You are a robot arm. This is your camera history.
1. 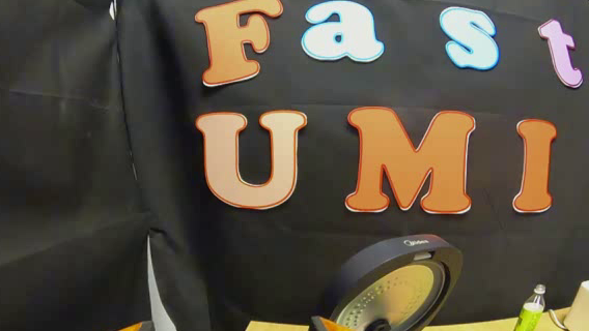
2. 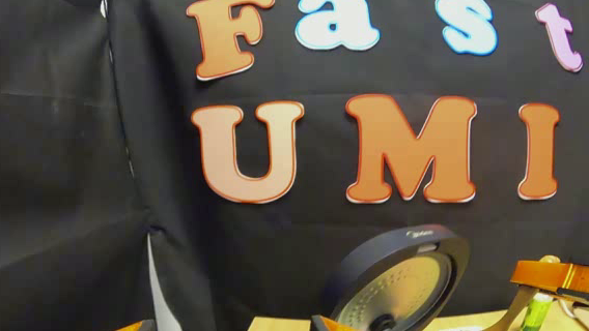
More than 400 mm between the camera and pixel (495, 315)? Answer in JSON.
{"estimate": true}
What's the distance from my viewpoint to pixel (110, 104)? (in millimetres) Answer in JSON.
{"estimate_mm": 900}
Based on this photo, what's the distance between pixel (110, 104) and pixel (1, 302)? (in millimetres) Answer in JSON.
{"estimate_mm": 732}
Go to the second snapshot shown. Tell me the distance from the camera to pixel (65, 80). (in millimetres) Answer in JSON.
{"estimate_mm": 701}
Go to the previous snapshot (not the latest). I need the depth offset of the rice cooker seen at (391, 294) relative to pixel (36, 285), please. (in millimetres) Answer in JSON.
{"estimate_mm": -81}
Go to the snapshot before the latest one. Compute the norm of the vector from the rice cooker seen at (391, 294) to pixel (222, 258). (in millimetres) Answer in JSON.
{"estimate_mm": 689}
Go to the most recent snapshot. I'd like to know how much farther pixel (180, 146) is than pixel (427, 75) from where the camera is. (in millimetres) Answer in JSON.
{"estimate_mm": 181}
